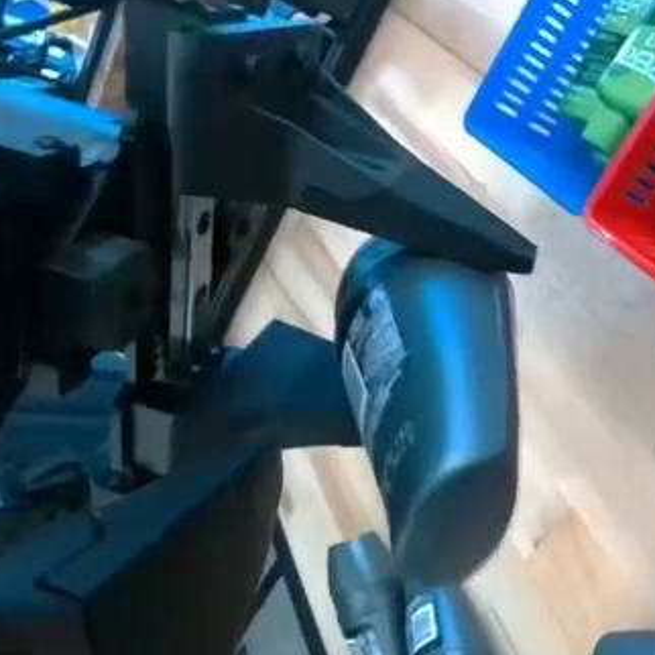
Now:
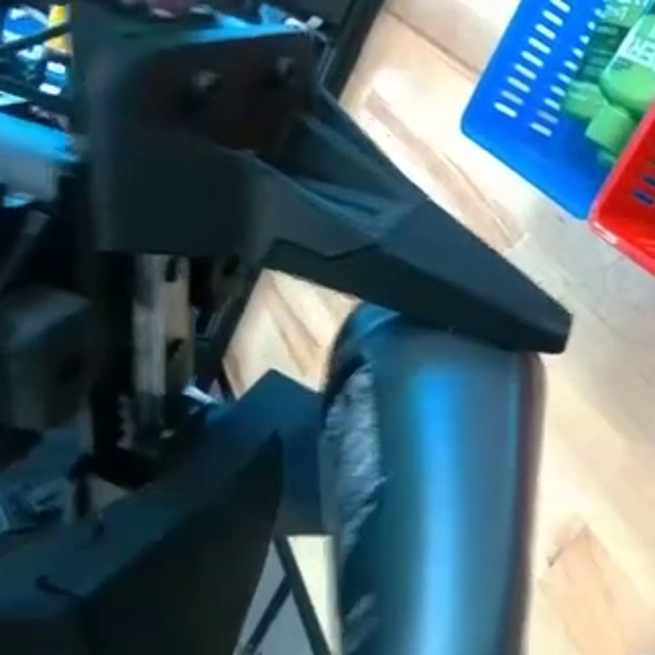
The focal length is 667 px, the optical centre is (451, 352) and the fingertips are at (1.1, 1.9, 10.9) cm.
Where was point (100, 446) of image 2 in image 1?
[140, 378]
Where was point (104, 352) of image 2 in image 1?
[153, 291]
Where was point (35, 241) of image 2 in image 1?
[99, 195]
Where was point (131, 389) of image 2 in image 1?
[166, 329]
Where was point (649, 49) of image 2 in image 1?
[645, 57]
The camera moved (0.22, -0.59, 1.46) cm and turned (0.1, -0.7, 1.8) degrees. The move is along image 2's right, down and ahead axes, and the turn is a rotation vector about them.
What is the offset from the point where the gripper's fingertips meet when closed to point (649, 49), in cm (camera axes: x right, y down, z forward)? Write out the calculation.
Match in image 1: (645, 57)
Lens distortion: small
With the camera's turn undone = (645, 57) rotated by (-0.1, 0.7, -1.8) degrees = (644, 51)
Shift in x = 644 - 649 = -5 px, too small to triangulate
Depth by eye ≈ 26.3 cm
Right of the camera ≈ 7.9 cm
Down from the camera ≈ -12.1 cm
Offset = (right, down, depth) - fingertips = (7.9, -12.1, 26.3) - (1.1, 1.9, 10.9) = (6.8, -14.0, 15.4) cm
Between the fingers? no
